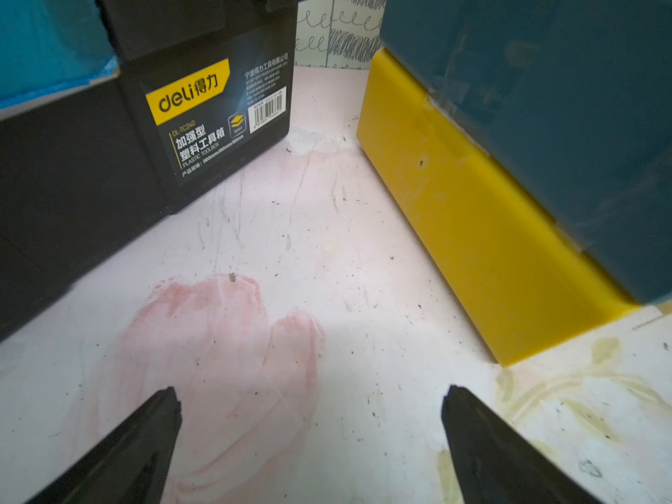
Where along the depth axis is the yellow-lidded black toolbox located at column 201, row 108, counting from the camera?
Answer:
approximately 6.2 inches
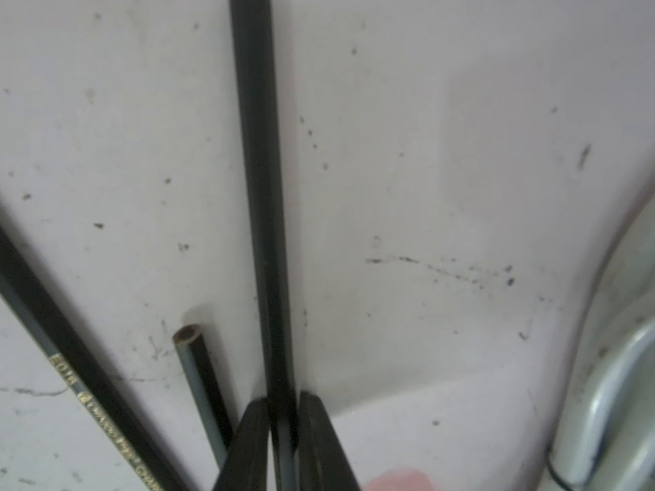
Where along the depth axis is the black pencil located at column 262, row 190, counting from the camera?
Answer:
approximately 2.7 inches
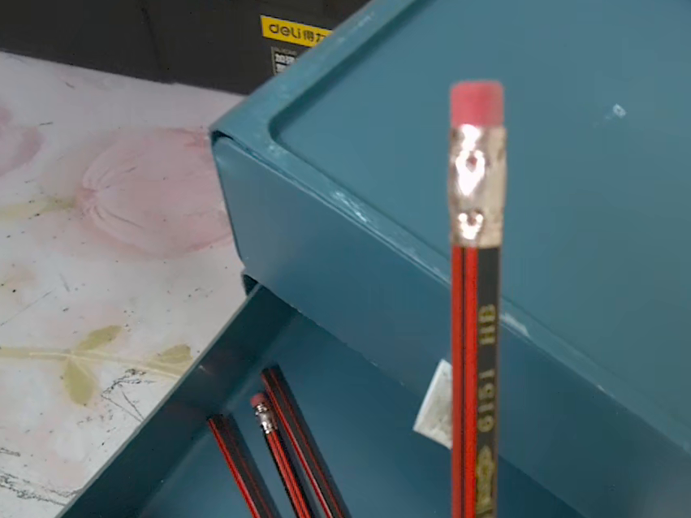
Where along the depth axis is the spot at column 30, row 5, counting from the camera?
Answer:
approximately 17.5 inches
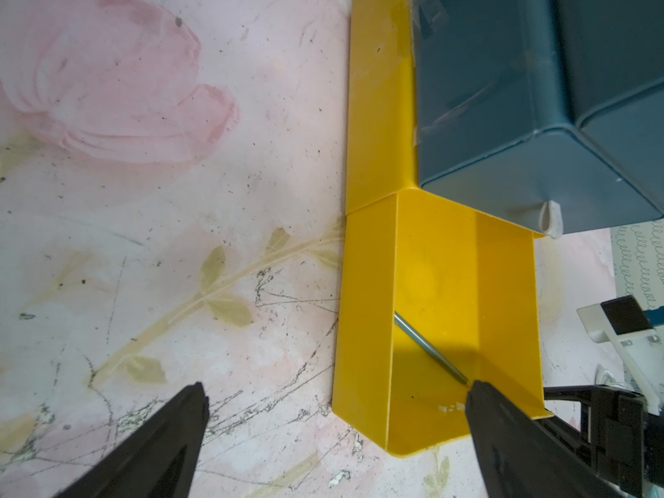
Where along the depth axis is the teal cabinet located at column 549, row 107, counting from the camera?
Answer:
approximately 4.3 inches
